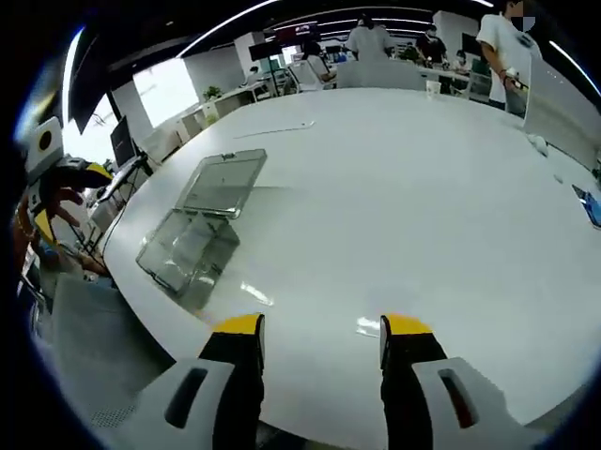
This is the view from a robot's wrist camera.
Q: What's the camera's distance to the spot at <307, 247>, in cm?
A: The camera is 23.4 cm from the spot at <307, 247>.
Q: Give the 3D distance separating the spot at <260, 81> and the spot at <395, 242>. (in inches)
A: Somewhere around 183.8 in.
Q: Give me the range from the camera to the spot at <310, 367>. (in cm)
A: It's about 14.3 cm away.
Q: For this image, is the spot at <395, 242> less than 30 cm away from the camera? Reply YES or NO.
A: YES
